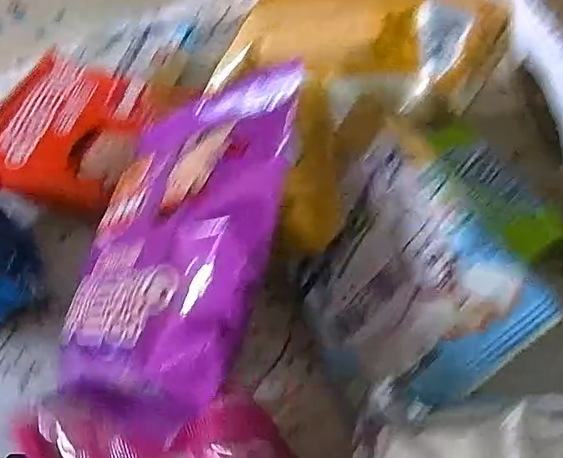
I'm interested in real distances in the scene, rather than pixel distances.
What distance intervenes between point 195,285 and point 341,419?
0.197 feet

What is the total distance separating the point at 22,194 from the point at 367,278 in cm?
15.0

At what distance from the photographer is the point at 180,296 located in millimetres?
164

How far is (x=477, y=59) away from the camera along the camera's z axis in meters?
0.209

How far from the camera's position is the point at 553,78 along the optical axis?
179 mm

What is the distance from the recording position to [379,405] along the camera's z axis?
0.537 ft

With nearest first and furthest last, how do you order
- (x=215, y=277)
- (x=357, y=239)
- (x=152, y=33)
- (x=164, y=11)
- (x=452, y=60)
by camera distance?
(x=215, y=277) < (x=357, y=239) < (x=452, y=60) < (x=152, y=33) < (x=164, y=11)

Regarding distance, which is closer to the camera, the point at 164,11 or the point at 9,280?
the point at 9,280

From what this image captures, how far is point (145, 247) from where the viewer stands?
0.593 feet

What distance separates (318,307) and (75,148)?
12.6 centimetres

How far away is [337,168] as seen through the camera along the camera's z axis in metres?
0.189

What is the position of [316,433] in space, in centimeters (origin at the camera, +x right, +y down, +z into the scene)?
(1.1, 6.0, 17.8)

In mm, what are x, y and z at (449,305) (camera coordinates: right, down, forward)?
(45, 19, 159)

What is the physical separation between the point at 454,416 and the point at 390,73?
134 mm

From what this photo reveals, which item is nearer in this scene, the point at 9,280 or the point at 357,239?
the point at 357,239

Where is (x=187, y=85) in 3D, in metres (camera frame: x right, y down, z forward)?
(-0.045, -0.073, 0.306)

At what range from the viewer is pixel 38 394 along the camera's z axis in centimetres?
21.2

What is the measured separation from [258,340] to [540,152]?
0.410 ft

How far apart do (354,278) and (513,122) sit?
0.103 metres

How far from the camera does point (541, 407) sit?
0.460 ft

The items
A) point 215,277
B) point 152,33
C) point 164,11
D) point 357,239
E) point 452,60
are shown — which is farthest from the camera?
point 164,11

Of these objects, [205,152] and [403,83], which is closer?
[205,152]

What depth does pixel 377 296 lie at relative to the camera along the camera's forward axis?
174 mm
